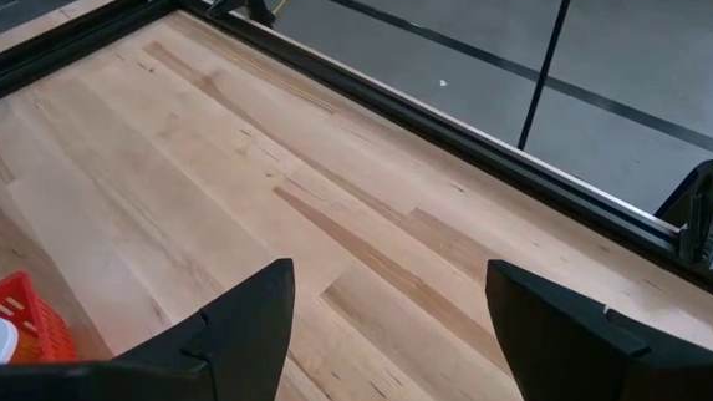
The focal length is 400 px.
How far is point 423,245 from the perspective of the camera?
1.085 feet

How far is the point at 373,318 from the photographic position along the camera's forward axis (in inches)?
11.71

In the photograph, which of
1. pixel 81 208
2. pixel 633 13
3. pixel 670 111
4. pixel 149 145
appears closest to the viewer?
pixel 81 208

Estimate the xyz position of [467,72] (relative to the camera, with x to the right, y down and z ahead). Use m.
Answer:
(0.534, -0.615, 1.949)

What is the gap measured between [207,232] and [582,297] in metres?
0.331

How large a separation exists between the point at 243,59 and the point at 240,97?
0.262 feet

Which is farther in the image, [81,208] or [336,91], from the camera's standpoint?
[336,91]

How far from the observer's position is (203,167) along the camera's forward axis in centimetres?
41.0

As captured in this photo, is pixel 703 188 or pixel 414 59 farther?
pixel 414 59

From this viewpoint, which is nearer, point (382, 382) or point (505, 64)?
point (382, 382)

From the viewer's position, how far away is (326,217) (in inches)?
14.07

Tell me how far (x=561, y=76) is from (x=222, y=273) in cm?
198.1

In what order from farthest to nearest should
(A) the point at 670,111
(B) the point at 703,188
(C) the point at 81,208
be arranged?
1. (A) the point at 670,111
2. (C) the point at 81,208
3. (B) the point at 703,188

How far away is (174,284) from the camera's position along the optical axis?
330 millimetres

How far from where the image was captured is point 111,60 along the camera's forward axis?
552 mm

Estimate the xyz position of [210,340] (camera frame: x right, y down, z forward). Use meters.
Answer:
(-0.023, 0.022, 0.064)

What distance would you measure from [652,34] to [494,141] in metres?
2.265

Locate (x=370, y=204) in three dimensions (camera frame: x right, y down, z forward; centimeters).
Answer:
(1.2, 0.4, 36.2)

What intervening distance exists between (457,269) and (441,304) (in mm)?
33

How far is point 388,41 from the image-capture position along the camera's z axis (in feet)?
7.148

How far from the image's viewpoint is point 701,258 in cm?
27.2

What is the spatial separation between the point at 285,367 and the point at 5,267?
0.913 ft

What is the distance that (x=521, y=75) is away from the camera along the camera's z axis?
190.4 cm
